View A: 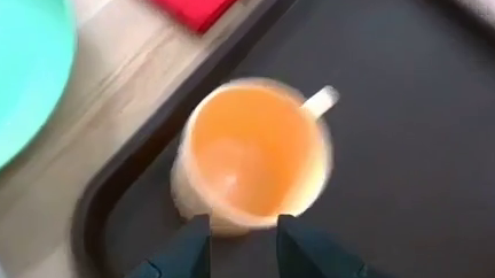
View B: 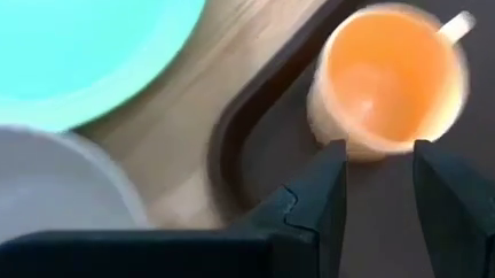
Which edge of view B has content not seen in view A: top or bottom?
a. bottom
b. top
a. bottom
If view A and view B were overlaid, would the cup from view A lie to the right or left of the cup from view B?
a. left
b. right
a. left
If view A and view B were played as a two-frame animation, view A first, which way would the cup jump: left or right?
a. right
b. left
a. right
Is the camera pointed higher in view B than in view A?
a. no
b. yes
a. no
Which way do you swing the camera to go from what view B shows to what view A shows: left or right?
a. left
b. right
b. right
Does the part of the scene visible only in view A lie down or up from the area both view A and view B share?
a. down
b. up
b. up
